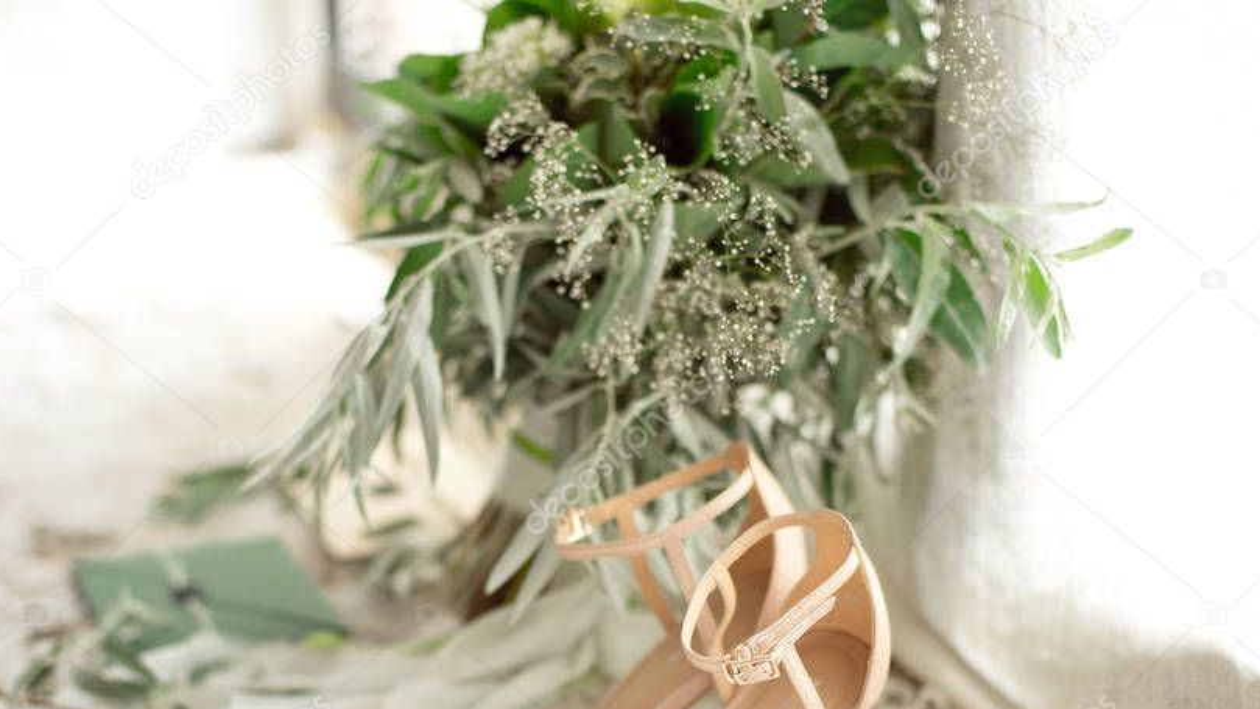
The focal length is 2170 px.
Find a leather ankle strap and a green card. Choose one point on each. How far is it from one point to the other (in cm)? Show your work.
Leather ankle strap: at (788, 625), depth ≈ 87.3 cm
Green card: at (212, 592), depth ≈ 127.9 cm
Difference across the image ≈ 29.3 cm
Depth difference = 127.9 - 87.3 = 40.6 cm
Total distance = √(difference across the image² + depth difference²) = √(29.3² + 40.6²) = 50.1 cm
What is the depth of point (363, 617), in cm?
127.1
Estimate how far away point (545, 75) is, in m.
1.03
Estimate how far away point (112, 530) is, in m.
1.36
